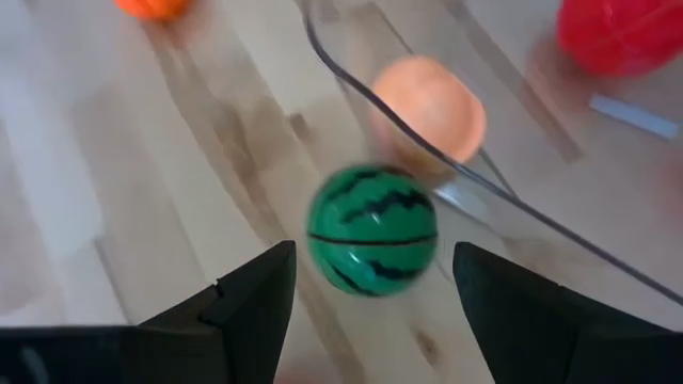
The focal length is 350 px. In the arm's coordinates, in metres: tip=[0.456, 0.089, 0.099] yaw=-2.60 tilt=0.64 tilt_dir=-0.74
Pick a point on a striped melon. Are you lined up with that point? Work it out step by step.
Striped melon: at (372, 228)
Where the gripper would land if lowered vertically: (385, 261)
Gap right in the picture ≈ -0.004 m
Gap up in the picture ≈ 0.013 m
Picture right, in the arm's axes = (cos(yaw), sin(yaw)) = (cos(-2.60), sin(-2.60)) = (-0.857, -0.516)
Picture up, in the arm's axes = (-sin(yaw), cos(yaw)) = (0.516, -0.857)
Move = gap right × picture right + gap up × picture up = -0.004 × (-0.857, -0.516) + 0.013 × (0.516, -0.857) = (0.010, -0.009) m
New position = tip + move = (0.456, 0.089) + (0.010, -0.009) = (0.466, 0.080) m
Distance to move = √(0.010² + (-0.009)²) = 0.013 m
Lined up (within 0.02 m)? 0.013 < 0.02, so yes
